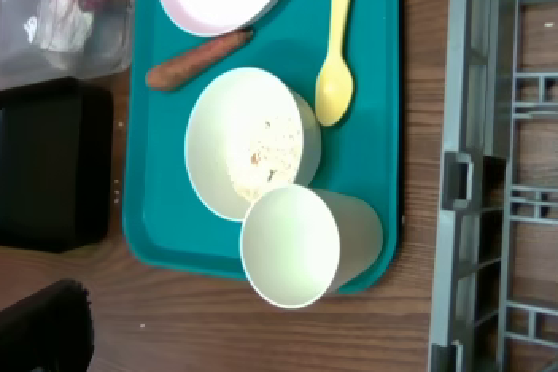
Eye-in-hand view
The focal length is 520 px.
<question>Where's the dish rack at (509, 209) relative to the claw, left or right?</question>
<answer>right</answer>
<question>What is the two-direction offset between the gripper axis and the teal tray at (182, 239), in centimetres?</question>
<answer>left 14.7 cm, down 23.5 cm</answer>
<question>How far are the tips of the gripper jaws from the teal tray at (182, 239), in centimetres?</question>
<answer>around 42.8 cm</answer>
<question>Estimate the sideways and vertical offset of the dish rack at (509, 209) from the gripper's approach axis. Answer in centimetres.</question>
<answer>right 10.7 cm, down 11.1 cm</answer>
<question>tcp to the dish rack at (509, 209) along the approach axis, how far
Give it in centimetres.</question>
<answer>around 19.5 cm</answer>
